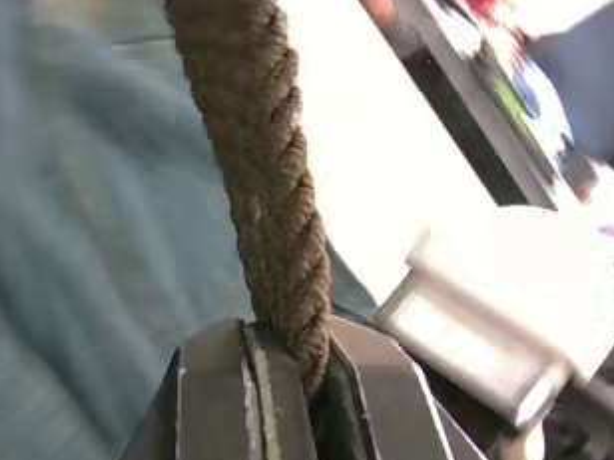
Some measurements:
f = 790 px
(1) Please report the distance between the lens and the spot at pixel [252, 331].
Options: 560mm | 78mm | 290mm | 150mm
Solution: 78mm
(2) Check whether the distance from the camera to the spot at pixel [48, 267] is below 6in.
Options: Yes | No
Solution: No
